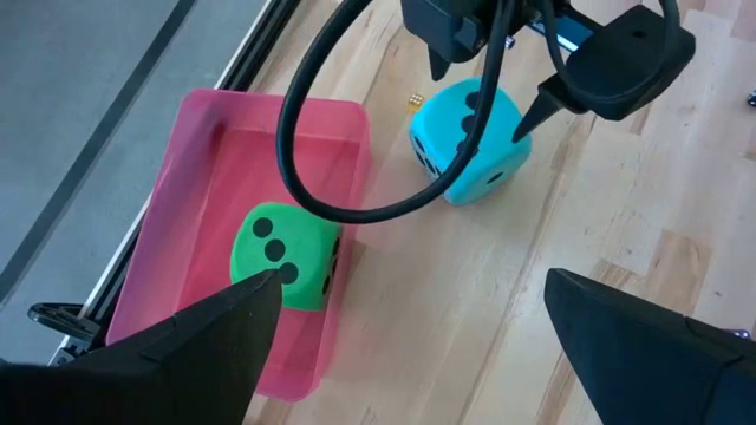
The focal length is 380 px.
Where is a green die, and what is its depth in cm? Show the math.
Position in the image: (287, 240)
Opposite edges: (236, 241), (334, 269)
Size in pixels = √((334 − 236)² + (269 − 241)²) = 102 px
Actual size ≈ 8.2 cm
Distance = focal length × actual size ÷ size in pixels = 380 × 8.2 ÷ 102 = 30.5 cm
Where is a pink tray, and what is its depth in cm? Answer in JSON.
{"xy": [219, 177], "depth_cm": 41.6}
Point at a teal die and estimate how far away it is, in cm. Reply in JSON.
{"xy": [442, 122], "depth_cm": 31.3}
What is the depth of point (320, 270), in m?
0.299
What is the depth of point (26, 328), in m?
1.340
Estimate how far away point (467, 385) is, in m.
0.336
